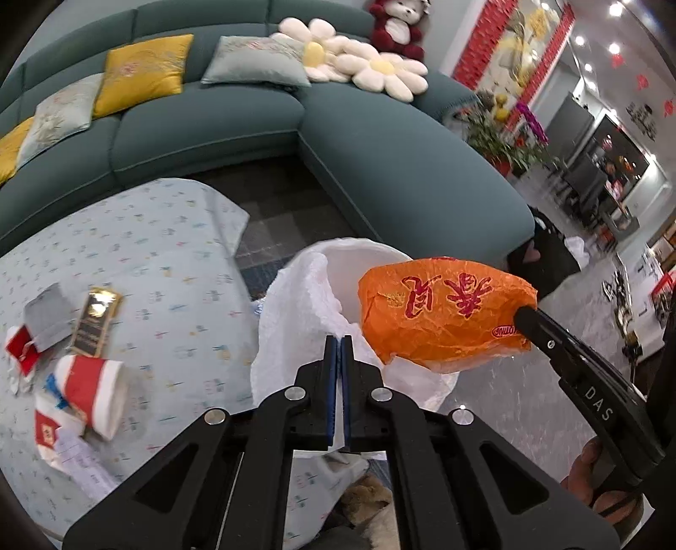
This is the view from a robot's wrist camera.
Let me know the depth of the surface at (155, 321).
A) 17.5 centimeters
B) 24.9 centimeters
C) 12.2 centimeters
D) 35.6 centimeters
B
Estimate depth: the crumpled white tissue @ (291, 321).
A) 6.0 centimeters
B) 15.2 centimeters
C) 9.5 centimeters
B
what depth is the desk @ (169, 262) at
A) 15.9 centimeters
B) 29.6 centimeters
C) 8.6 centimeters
B
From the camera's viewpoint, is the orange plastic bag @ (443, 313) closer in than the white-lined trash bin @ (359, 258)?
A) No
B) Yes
B
